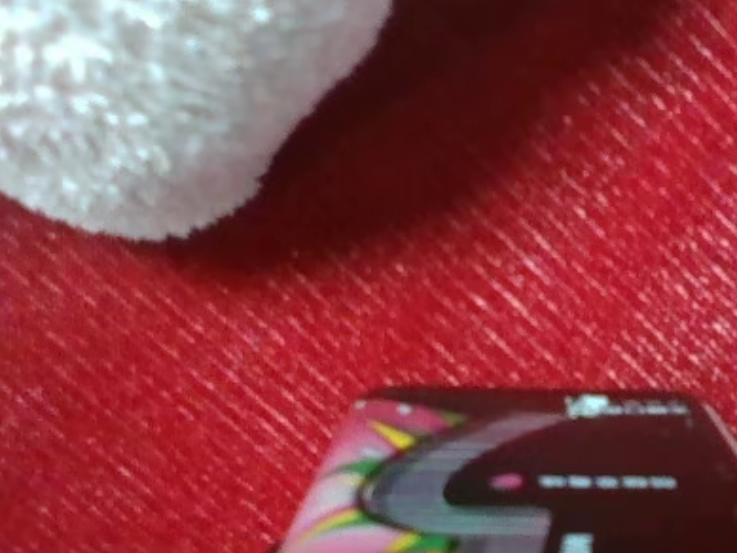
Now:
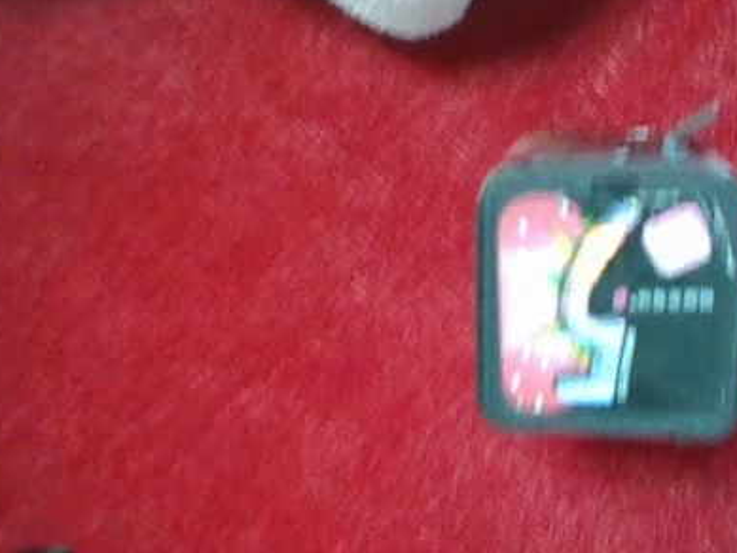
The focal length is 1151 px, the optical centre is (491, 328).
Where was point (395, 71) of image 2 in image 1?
[144, 280]
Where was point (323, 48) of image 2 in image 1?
[11, 244]
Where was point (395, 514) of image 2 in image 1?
out of view
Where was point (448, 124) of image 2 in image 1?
[247, 368]
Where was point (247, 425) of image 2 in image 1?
out of view
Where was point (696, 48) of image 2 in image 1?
[682, 229]
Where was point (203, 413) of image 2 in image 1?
out of view
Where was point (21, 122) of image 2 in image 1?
out of view
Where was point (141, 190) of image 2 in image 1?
out of view
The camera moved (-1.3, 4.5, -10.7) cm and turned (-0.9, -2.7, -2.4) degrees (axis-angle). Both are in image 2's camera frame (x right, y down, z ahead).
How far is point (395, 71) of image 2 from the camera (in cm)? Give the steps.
In image 1: (144, 280)
Lens distortion: small
With the camera's turn undone = (144, 280) rotated by (0.9, 2.7, 2.4) degrees = (205, 249)
Shift in x = 205 - 395 = -190 px
Pixels from centre = 205 - 491 = -286 px
Depth = (focal length * move right - pixels from centre * move ahead) / shift = (1151 * (-1.3) - (-286) * (-10.7)) / (-190) = (-1496.3 - 3060.2) / (-190) = -4556.5 / (-190) = 24.0 cm
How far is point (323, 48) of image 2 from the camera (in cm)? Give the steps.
In image 1: (11, 244)
Lens distortion: small
With the camera's turn undone = (11, 244) rotated by (0.9, 2.7, 2.4) degrees = (77, 209)
Shift in x = 77 - 323 = -246 px
Pixels from centre = 77 - 491 = -414 px
Depth = (focal length * move right - pixels from centre * move ahead) / shift = (1151 * (-1.3) - (-414) * (-10.7)) / (-246) = (-1496.3 - 4429.8) / (-246) = -5926.1 / (-246) = 24.1 cm
